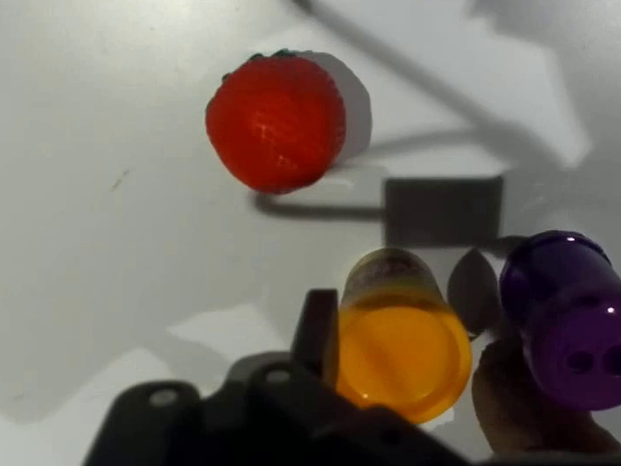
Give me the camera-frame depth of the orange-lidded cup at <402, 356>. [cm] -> approximately 20.9 centimeters
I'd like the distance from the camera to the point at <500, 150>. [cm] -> approximately 23.9 centimeters
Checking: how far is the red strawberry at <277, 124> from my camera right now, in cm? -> approximately 20.0 centimeters
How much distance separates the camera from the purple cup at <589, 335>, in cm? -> approximately 20.1 centimeters
